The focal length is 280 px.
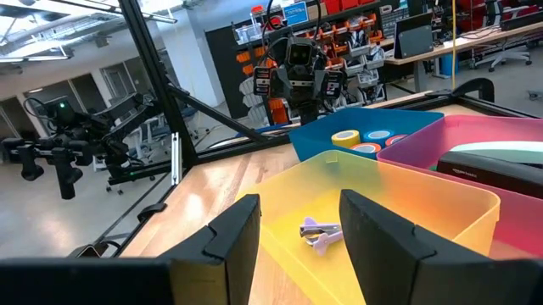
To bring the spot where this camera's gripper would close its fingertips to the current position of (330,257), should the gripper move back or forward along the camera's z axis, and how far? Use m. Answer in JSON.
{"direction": "forward", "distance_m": 0.215}

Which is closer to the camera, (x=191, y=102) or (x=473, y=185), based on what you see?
(x=473, y=185)

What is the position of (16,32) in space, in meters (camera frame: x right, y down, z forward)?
(-3.719, -1.773, 3.972)

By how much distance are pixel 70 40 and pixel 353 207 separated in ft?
18.198

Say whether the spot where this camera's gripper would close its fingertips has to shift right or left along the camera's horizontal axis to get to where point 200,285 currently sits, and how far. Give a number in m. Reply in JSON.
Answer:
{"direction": "left", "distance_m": 0.022}

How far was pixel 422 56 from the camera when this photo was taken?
6.619 feet

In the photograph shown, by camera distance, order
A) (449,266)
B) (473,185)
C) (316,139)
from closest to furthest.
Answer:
(449,266) → (473,185) → (316,139)

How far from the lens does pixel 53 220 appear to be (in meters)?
2.894

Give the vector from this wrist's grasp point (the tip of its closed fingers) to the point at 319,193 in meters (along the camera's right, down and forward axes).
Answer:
(0.066, 0.046, 0.345)

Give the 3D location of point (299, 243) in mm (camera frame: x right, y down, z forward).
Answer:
(36, 118, 363)

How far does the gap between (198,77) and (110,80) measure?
140.3cm

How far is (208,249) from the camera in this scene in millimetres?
61

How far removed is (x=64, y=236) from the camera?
2497mm

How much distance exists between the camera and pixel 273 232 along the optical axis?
15.82 inches

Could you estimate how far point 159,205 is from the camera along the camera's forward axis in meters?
0.585

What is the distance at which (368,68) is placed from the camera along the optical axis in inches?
85.05

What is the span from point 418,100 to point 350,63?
163.1cm

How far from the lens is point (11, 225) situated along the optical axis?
9.834 feet

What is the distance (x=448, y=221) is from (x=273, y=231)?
22.2cm

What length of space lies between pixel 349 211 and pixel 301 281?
0.696 ft

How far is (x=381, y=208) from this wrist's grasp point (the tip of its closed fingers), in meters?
0.033

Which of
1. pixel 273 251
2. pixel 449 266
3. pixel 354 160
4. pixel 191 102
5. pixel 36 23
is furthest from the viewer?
pixel 36 23

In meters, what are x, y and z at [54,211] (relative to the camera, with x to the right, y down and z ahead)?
(-2.523, 0.658, 3.153)

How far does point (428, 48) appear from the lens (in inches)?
80.24

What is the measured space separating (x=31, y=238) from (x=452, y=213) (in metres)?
3.503

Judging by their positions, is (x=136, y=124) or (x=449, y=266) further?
(x=136, y=124)

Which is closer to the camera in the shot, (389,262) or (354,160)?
(389,262)
